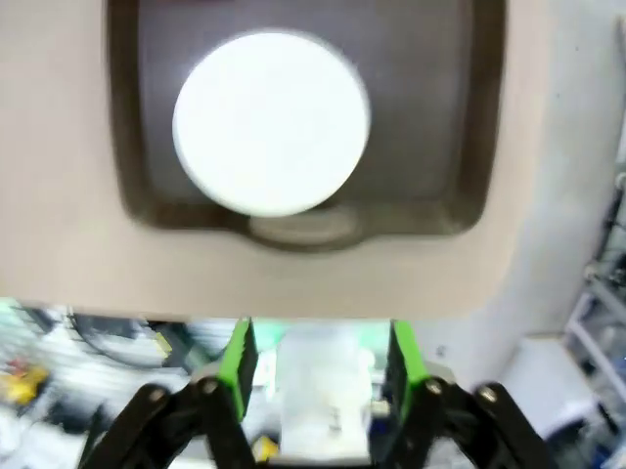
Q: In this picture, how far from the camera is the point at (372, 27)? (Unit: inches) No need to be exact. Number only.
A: 9
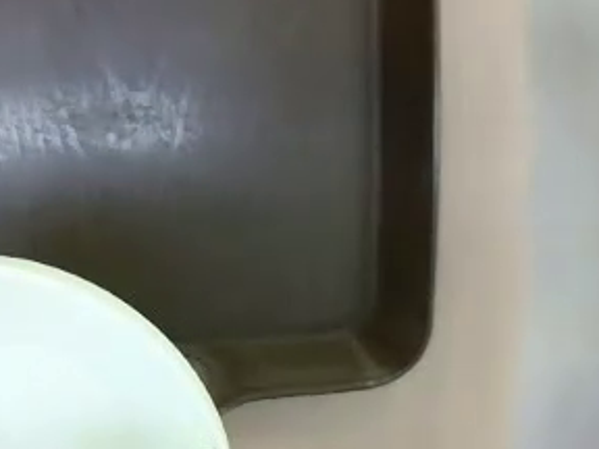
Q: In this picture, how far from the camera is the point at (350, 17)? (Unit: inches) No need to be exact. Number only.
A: 13
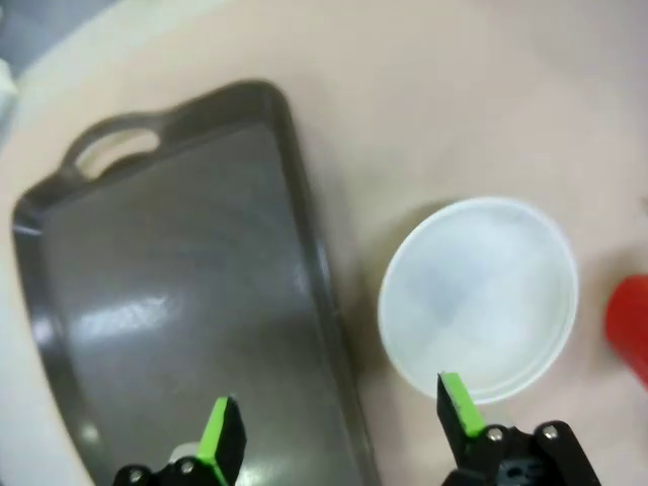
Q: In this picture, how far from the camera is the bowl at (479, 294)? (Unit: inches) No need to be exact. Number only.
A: 9
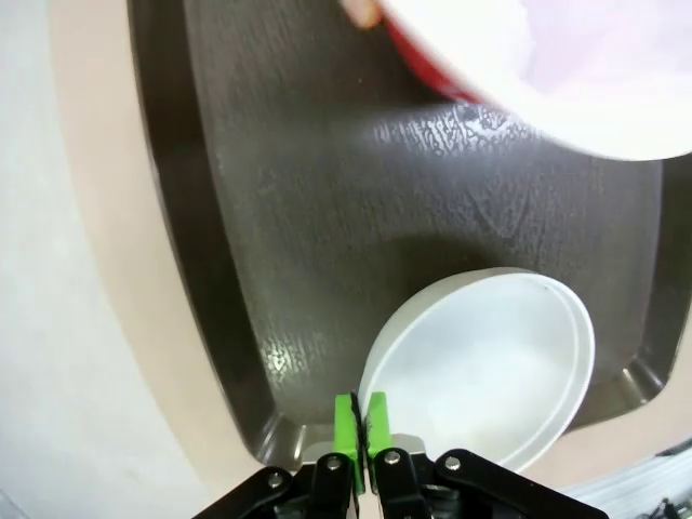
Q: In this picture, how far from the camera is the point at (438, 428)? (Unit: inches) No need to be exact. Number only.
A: 7
